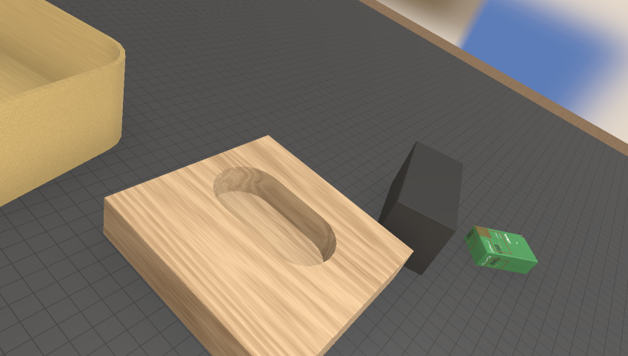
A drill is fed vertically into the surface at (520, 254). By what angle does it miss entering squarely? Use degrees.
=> 1 deg.
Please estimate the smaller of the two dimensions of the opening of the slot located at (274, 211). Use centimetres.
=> 5.3cm.
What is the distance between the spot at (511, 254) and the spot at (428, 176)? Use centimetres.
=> 10.3cm.
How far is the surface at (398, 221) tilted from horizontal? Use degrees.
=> 90 deg.
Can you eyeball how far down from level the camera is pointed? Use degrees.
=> 37 deg.
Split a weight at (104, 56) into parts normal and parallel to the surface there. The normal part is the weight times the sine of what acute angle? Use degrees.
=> 0 deg.
